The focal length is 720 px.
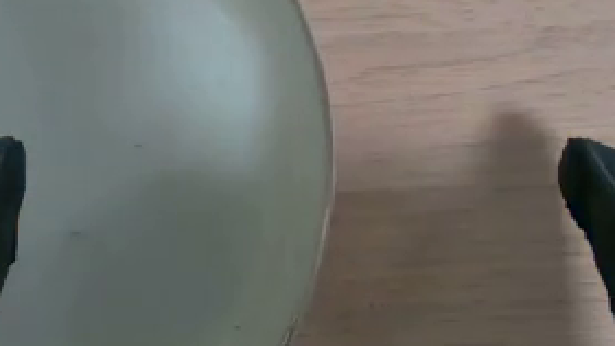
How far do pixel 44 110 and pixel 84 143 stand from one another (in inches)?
0.53

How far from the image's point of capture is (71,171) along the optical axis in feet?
0.530

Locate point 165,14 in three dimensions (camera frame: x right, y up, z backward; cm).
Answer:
(-3.4, 3.7, -16.6)

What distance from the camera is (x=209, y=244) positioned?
0.155 m

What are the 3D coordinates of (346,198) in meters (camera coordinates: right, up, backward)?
(0.008, -0.006, -0.157)

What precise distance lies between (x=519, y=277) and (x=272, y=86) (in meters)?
0.064

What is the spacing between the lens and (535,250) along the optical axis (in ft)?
0.498

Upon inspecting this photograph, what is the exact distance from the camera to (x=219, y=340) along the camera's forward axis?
148 millimetres

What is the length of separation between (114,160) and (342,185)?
52mm

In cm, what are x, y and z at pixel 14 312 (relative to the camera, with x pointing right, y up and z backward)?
(-6.5, -3.1, -15.4)

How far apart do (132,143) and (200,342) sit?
1.88 inches

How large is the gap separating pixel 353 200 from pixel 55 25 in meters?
0.084

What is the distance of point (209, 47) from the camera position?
16.2 centimetres

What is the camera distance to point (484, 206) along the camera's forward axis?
15.6cm

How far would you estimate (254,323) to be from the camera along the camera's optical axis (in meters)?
0.142

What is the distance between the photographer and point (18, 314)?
6.07 inches

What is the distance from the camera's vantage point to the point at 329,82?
0.169m

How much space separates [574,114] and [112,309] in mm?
111
